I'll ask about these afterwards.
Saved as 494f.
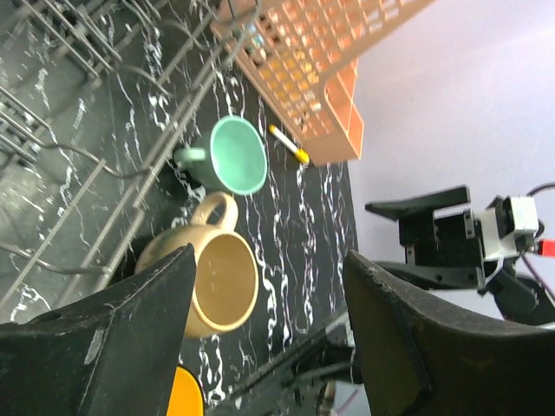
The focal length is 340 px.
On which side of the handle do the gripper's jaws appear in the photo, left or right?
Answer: Right
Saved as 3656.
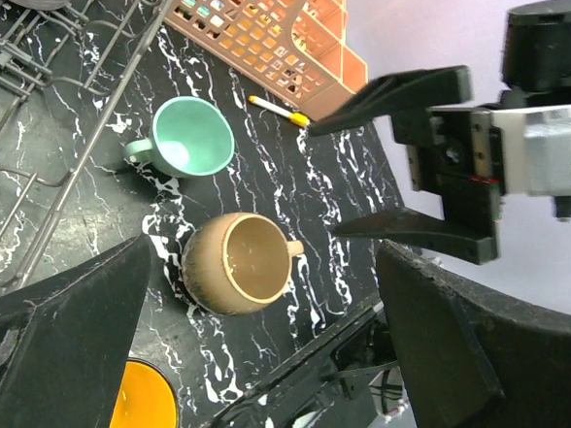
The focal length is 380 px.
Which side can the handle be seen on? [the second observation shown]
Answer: Left
